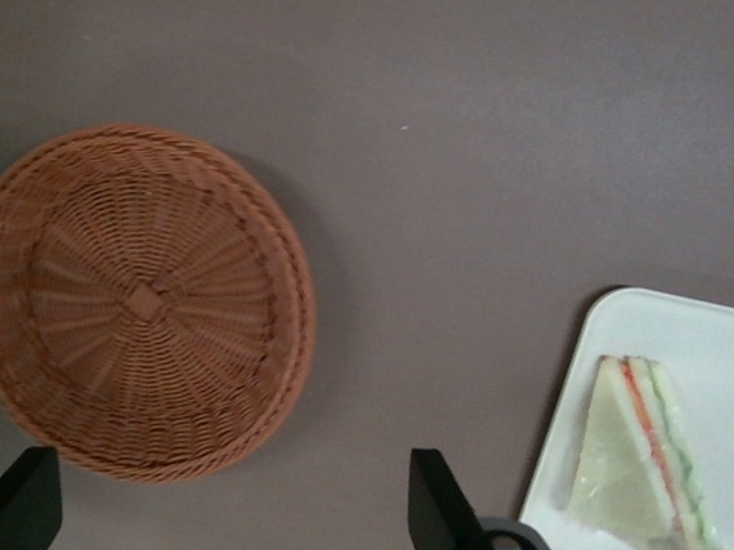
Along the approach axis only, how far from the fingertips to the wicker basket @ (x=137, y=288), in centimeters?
35.0 cm or so.

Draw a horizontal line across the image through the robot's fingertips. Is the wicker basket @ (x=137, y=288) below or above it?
The wicker basket @ (x=137, y=288) appears above the robot's fingertips in the image.

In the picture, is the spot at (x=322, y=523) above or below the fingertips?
In the picture, the spot at (x=322, y=523) is below the fingertips.

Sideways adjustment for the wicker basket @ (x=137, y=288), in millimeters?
From here, 111 mm to the left.

